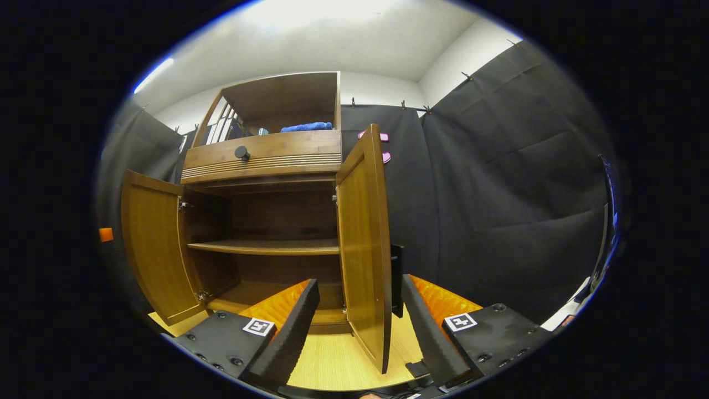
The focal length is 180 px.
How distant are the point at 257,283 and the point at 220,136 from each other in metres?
0.767

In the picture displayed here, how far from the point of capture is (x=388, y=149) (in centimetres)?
110.9

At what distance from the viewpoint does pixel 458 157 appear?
0.932 meters

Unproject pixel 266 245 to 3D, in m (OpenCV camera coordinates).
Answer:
(-0.301, 0.158, 0.530)

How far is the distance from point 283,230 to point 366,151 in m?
0.652

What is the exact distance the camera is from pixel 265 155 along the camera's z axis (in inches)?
17.38

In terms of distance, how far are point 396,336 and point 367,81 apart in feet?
9.622

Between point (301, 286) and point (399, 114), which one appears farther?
point (399, 114)

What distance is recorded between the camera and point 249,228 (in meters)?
0.723

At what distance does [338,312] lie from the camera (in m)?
0.547

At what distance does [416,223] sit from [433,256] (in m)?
0.277

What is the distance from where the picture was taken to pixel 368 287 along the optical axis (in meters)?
0.248

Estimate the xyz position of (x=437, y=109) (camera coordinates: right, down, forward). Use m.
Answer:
(0.637, -0.836, 1.092)

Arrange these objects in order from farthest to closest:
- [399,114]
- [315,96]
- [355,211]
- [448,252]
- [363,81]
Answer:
[363,81], [399,114], [448,252], [315,96], [355,211]

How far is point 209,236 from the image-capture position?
1.714 ft

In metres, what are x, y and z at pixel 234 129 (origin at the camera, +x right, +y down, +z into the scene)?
(-0.486, -0.335, 0.525)

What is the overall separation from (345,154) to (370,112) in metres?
0.461

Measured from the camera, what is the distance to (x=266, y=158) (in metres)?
0.441

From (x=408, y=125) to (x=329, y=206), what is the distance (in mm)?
940

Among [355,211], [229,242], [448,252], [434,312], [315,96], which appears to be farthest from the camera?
[448,252]

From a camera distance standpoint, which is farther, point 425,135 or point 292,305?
point 425,135

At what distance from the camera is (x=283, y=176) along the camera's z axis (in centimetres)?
45.6

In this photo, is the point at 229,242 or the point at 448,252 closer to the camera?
the point at 229,242
